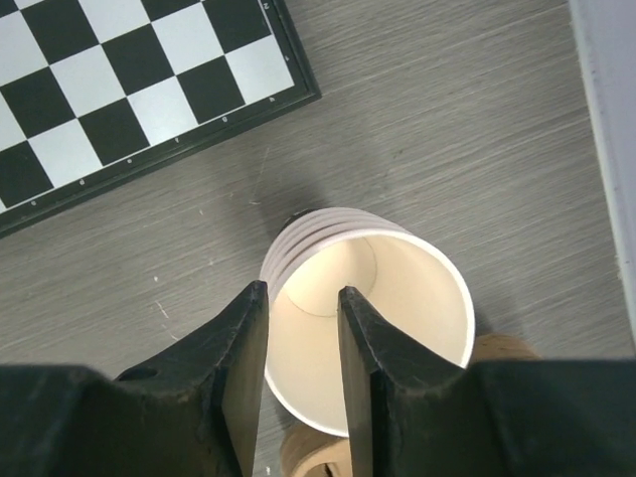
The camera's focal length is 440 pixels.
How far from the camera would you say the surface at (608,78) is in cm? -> ~35.1 cm.
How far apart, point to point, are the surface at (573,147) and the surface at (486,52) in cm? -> ~10.9 cm.
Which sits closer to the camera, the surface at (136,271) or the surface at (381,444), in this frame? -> The surface at (381,444).
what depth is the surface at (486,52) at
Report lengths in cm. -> ~33.9 cm.
